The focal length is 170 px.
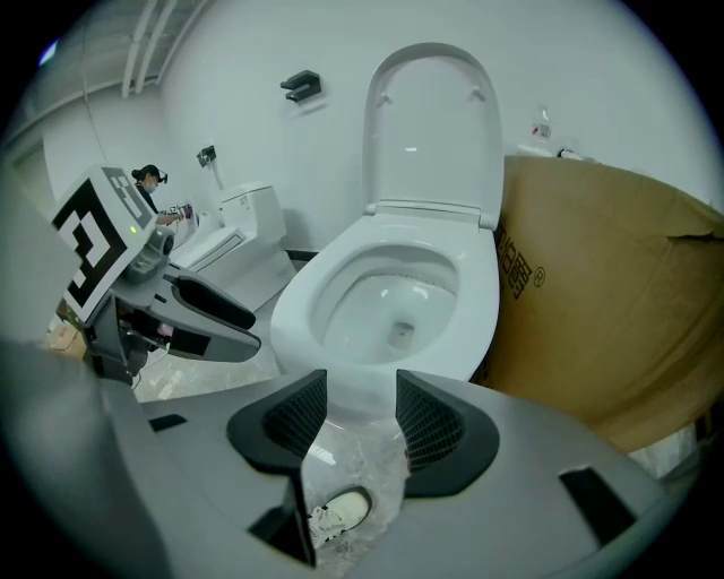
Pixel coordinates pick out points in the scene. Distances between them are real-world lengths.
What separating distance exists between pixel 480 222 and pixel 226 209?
1.235m

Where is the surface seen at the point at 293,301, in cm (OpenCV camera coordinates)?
(-10.6, 2.0, 25.1)

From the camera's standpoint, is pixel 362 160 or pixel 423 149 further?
pixel 362 160

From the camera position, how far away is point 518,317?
0.251 m

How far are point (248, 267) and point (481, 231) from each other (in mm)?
1019

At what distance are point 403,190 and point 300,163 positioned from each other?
2.278ft

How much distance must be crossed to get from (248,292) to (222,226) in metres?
1.046

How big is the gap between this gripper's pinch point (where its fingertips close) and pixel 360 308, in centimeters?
35.9

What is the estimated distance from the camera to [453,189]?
392 millimetres

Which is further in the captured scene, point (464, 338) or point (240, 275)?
point (240, 275)

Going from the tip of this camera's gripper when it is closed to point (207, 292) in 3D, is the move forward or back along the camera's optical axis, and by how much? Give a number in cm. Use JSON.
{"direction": "forward", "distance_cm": 3.4}

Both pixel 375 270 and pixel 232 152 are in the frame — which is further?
pixel 232 152

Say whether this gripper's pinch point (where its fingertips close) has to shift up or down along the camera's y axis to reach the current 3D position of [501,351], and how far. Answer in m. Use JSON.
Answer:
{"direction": "down", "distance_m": 0.078}

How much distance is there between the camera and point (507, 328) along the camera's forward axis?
0.931 feet

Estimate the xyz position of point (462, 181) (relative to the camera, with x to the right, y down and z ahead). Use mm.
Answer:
(263, -284, 370)

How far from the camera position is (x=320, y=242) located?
1.095 m

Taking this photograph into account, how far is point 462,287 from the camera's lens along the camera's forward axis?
0.779ft

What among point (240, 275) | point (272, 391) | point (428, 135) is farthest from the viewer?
point (240, 275)

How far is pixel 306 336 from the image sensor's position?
0.658 feet

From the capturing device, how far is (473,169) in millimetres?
339

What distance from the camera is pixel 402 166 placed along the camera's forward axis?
0.425m

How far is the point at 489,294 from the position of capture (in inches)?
8.45

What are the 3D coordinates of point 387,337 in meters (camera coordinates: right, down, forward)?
(0.076, 0.152, 0.510)

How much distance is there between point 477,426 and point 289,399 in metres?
0.081

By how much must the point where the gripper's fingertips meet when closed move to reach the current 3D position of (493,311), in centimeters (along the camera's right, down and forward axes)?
(18.0, -2.2, 8.5)

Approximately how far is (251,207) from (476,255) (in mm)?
957

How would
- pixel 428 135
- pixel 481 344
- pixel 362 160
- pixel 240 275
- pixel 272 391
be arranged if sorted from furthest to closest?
pixel 240 275, pixel 362 160, pixel 428 135, pixel 481 344, pixel 272 391
